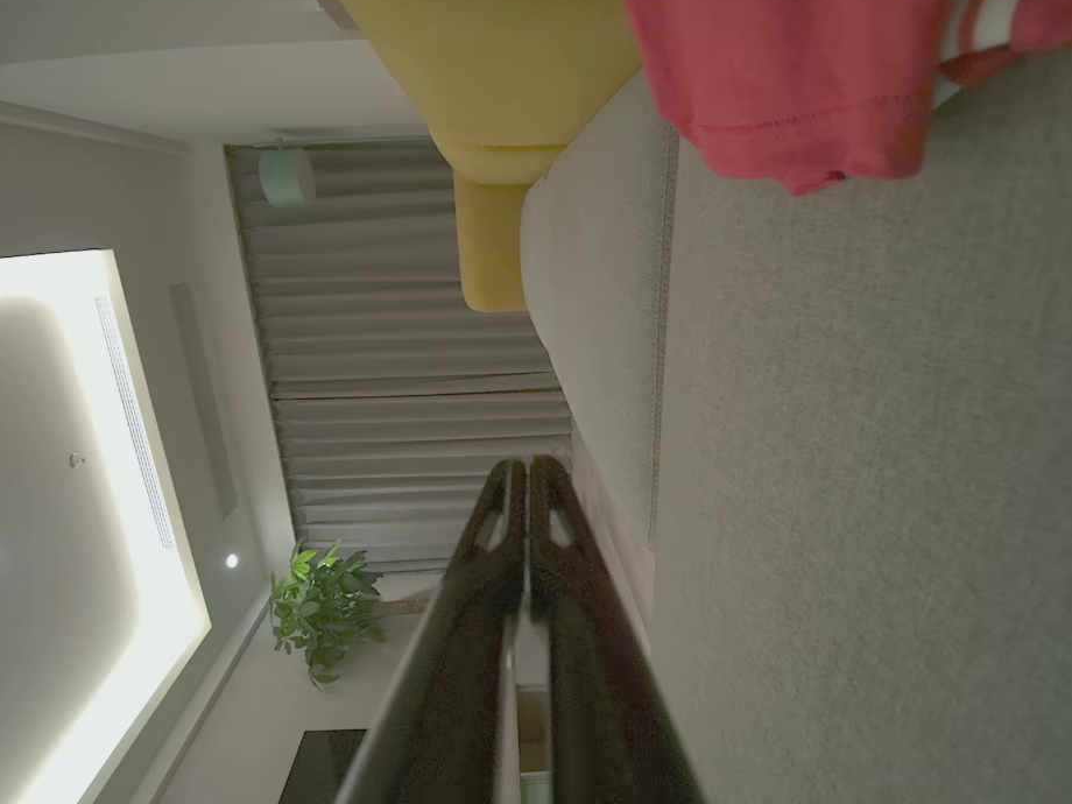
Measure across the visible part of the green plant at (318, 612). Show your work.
Physical size ≈ 67.1 cm
Edge pixels: (277, 647), (368, 571)
Size in the image = sqrt((368 - 277)^2 + (647 - 571)^2) = 119 px
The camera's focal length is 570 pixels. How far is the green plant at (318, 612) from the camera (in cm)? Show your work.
Distance from the camera = focal length * physical size / size in the image = 570 * 67.1 / 119 = 321.4 cm
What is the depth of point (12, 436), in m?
2.051
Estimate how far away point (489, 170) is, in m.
1.938
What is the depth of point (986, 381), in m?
0.131
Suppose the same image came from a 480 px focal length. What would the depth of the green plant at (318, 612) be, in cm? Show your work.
Distance from the camera = focal length * physical size / size in the image = 480 * 67.1 / 119 = 270.7 cm
